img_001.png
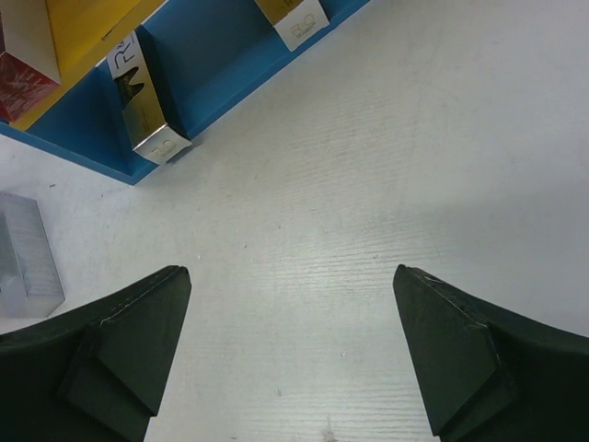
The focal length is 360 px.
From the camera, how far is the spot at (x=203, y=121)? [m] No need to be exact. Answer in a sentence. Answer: By my estimate, the spot at (x=203, y=121) is 0.39m from the camera.
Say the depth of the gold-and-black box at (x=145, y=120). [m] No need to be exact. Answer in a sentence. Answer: Along the camera's viewing axis, the gold-and-black box at (x=145, y=120) is 0.37m out.
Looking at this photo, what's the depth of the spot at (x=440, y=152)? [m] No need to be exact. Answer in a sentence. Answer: Along the camera's viewing axis, the spot at (x=440, y=152) is 0.29m out.
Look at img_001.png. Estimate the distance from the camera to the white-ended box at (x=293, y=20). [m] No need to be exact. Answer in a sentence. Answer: The estimated depth of the white-ended box at (x=293, y=20) from the camera is 0.33m.
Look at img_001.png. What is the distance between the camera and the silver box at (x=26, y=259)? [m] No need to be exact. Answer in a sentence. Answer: The z-distance from the camera to the silver box at (x=26, y=259) is 0.42m.
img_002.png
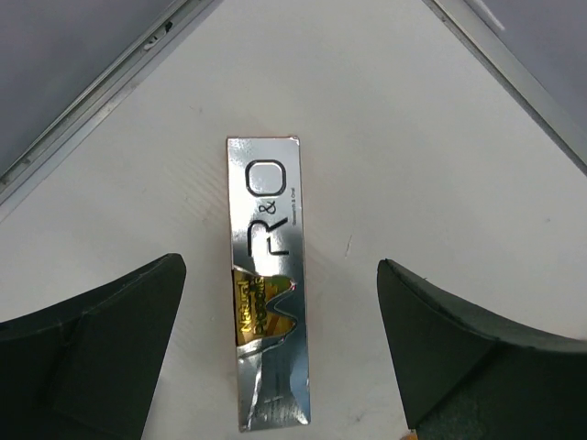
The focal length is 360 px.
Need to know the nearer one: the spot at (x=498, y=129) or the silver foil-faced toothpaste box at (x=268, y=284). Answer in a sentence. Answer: Measured from the camera, the closer of the spot at (x=498, y=129) and the silver foil-faced toothpaste box at (x=268, y=284) is the silver foil-faced toothpaste box at (x=268, y=284).
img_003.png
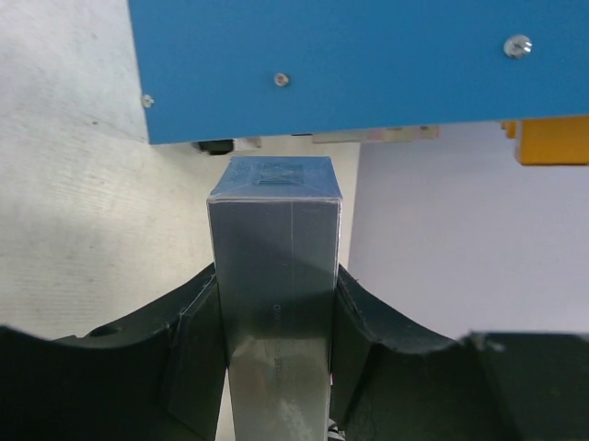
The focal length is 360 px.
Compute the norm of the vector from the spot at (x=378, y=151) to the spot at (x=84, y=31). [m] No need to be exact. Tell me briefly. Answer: Straight-line distance, the spot at (x=378, y=151) to the spot at (x=84, y=31): 0.69m.
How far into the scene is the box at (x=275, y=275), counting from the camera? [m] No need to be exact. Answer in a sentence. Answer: The camera is separated from the box at (x=275, y=275) by 0.11m.
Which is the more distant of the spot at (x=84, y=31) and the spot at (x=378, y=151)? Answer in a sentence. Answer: Looking at the spot at (x=84, y=31) and the spot at (x=378, y=151), the one further back is the spot at (x=378, y=151).
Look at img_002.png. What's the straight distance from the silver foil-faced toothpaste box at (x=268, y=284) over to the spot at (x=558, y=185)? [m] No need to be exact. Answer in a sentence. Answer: The distance separating the silver foil-faced toothpaste box at (x=268, y=284) and the spot at (x=558, y=185) is roughly 0.27m.
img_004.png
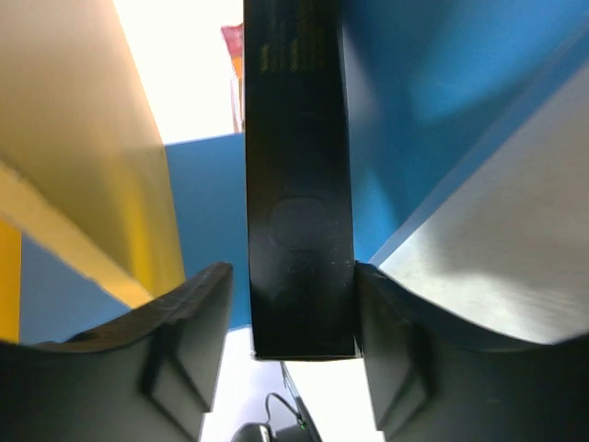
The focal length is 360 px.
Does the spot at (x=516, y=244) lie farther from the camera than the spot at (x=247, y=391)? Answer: nope
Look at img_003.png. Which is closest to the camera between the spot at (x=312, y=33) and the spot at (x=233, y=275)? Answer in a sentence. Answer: When the spot at (x=312, y=33) and the spot at (x=233, y=275) are compared by distance to the camera, the closer is the spot at (x=233, y=275).
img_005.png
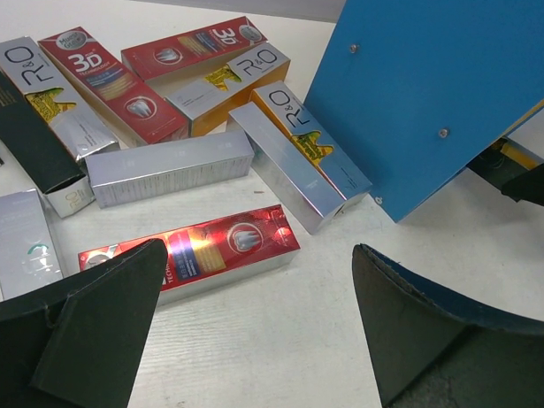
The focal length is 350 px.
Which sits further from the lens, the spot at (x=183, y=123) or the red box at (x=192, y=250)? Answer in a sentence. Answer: Seen from the camera, of the red box at (x=192, y=250) and the spot at (x=183, y=123) the further one is the spot at (x=183, y=123).
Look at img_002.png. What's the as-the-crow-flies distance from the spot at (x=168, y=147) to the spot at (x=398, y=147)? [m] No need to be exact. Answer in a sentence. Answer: In the real scene, the spot at (x=168, y=147) and the spot at (x=398, y=147) are separated by 0.18m, point to point.
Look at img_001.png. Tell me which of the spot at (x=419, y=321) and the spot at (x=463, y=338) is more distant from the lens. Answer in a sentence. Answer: Measured from the camera, the farther of the spot at (x=419, y=321) and the spot at (x=463, y=338) is the spot at (x=419, y=321).
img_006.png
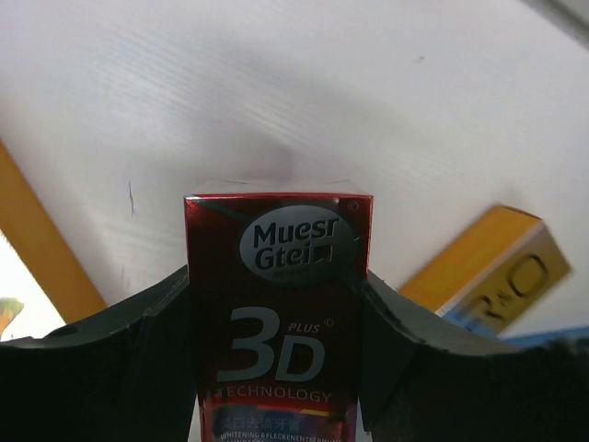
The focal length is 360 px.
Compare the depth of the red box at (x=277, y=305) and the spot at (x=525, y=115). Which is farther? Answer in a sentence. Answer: As for the red box at (x=277, y=305) and the spot at (x=525, y=115), the farther away is the spot at (x=525, y=115).
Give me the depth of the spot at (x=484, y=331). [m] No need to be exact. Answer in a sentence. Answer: From the viewpoint of this photo, the spot at (x=484, y=331) is 0.21m away.
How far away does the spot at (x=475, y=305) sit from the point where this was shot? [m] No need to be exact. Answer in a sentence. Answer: The distance between the camera and the spot at (x=475, y=305) comes out to 0.20m.
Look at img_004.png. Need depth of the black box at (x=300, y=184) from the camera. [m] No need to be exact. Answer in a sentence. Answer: The camera is separated from the black box at (x=300, y=184) by 0.13m.
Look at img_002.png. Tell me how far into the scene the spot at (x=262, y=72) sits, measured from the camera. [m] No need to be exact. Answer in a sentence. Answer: The depth of the spot at (x=262, y=72) is 0.27m.
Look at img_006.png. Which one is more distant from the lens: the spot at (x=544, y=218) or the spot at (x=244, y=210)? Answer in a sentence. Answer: Of the pair the spot at (x=544, y=218) and the spot at (x=244, y=210), the one farther out is the spot at (x=544, y=218).
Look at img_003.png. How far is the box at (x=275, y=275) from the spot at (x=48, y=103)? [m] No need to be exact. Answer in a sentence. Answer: The vector from the box at (x=275, y=275) to the spot at (x=48, y=103) has a length of 0.22m.
